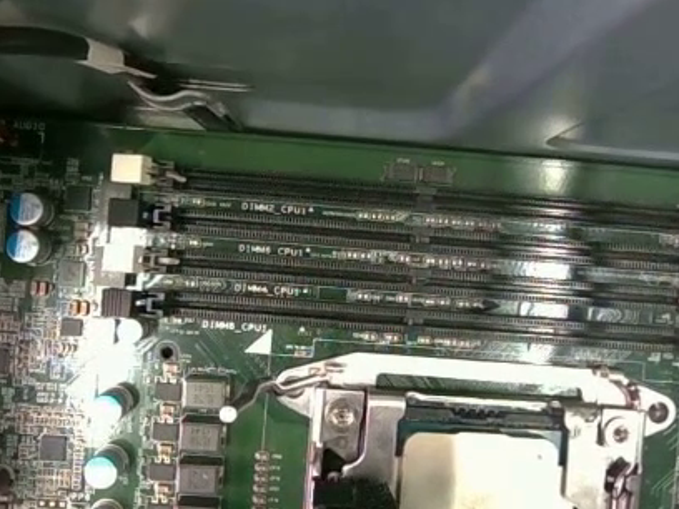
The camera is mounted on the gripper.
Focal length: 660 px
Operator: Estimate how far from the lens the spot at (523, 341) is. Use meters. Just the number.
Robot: 0.172
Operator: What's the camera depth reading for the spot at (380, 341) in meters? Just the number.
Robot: 0.170
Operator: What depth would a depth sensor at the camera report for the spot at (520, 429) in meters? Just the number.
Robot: 0.167
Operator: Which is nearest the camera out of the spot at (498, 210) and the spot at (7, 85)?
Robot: spot at (7, 85)
